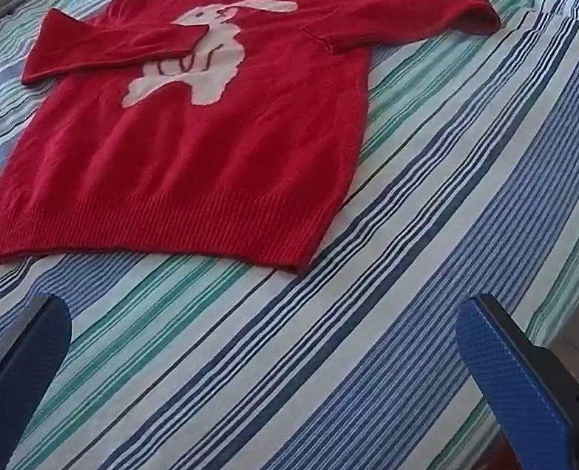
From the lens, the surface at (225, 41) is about 0.437 metres away.
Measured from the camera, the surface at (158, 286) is 0.272 metres away.
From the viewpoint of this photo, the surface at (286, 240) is 0.270 metres away.
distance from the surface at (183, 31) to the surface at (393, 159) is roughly 0.307 metres
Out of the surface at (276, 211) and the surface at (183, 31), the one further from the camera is the surface at (183, 31).
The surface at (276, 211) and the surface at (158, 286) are 0.087 metres apart.
